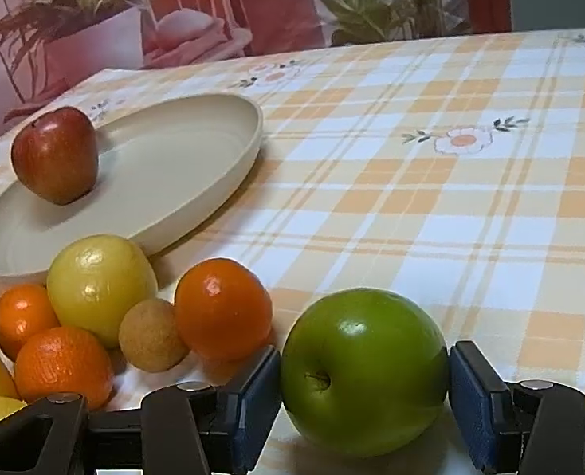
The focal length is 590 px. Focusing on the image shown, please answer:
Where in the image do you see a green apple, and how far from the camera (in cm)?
(366, 374), 12.3 cm

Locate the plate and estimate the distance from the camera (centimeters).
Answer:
(155, 174), 36.7 centimeters

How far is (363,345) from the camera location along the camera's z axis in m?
0.125

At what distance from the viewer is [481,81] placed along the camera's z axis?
0.355 m

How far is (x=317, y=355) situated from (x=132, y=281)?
0.124m

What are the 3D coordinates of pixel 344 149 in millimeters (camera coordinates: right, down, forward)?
(29, -50, 333)

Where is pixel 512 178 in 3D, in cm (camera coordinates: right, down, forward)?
(9.9, -2.6, 25.5)

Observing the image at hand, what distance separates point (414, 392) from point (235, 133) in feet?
0.865

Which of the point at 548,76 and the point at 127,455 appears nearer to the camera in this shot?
the point at 127,455

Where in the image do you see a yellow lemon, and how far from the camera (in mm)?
(103, 290), 226 mm

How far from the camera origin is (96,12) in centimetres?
73.7

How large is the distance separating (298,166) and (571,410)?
0.855 feet

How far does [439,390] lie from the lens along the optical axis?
130 mm

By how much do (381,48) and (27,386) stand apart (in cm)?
38.9

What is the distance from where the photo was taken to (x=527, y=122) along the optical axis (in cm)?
29.5

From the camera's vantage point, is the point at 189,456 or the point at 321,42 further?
the point at 321,42

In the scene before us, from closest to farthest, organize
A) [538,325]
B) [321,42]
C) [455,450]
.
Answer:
1. [455,450]
2. [538,325]
3. [321,42]

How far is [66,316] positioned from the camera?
0.227m

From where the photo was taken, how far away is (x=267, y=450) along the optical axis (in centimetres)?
17.7

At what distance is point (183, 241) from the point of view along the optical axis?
0.990ft

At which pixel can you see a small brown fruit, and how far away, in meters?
(148, 335), 0.213 meters
